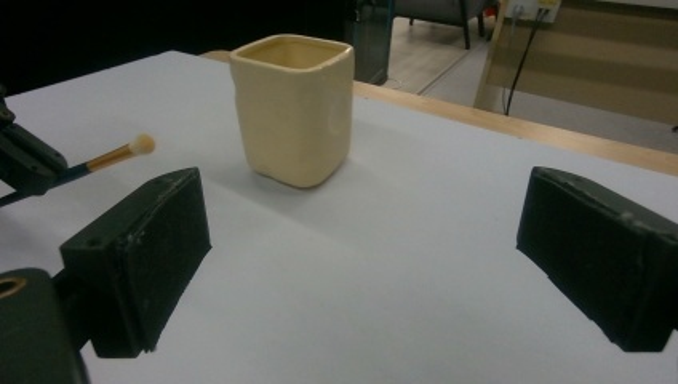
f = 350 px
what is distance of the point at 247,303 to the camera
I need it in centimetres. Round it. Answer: 22
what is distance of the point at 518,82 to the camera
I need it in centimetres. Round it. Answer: 145
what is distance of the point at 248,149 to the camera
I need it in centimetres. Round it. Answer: 32
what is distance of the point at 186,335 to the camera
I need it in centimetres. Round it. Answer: 21
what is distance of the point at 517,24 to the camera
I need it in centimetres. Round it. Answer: 135
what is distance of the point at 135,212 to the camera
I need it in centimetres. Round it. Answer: 7
